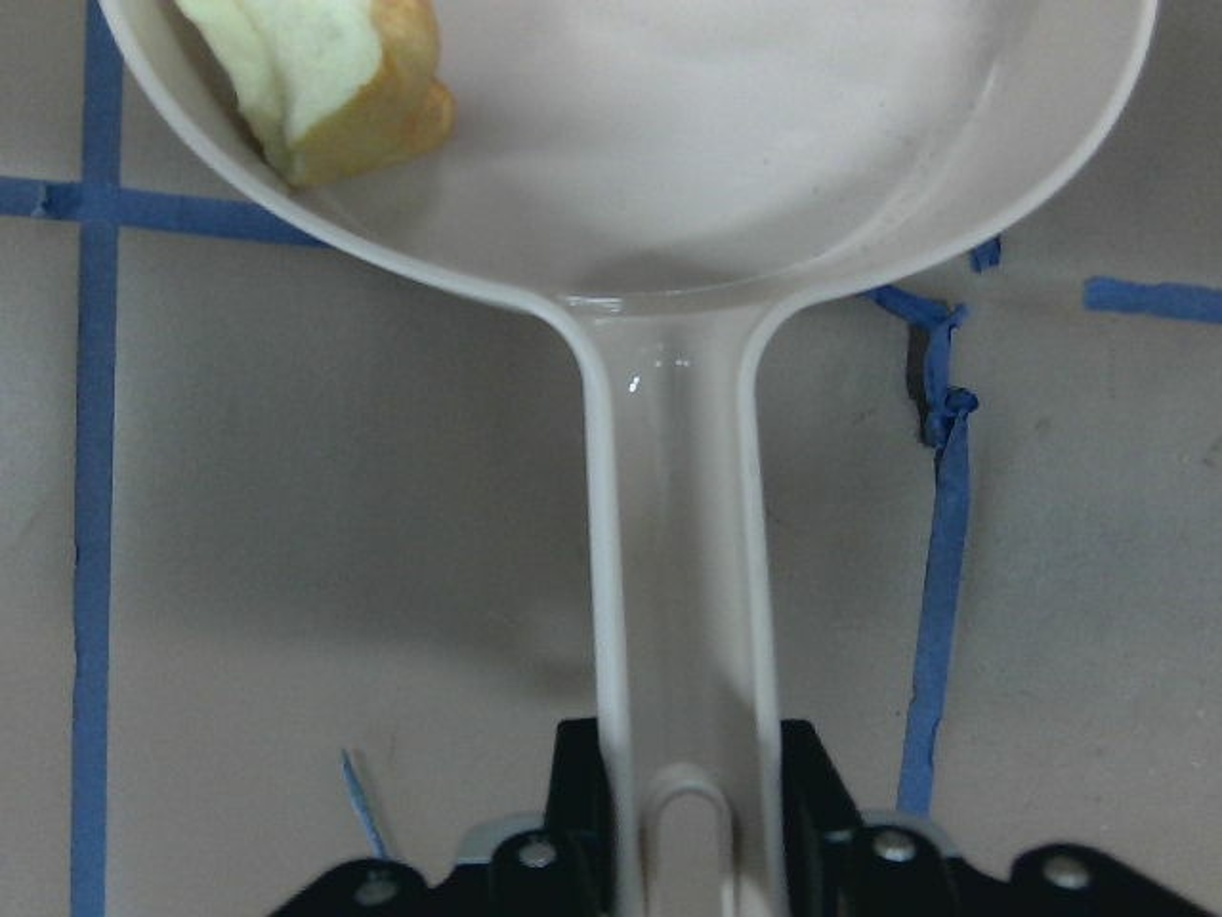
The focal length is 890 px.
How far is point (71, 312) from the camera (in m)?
0.24
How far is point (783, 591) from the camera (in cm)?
25.2
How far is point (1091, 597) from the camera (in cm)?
25.5
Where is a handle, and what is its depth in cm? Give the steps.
Location: (690, 721)
Edges: (596, 618), (767, 611)
Size in the image = sqrt((767 - 596)^2 + (618 - 611)^2) = 171 px
Physical size: about 3.1 cm
Distance from the camera = focal length * physical size / size in the image = 890 * 3.1 / 171 = 16.1 cm
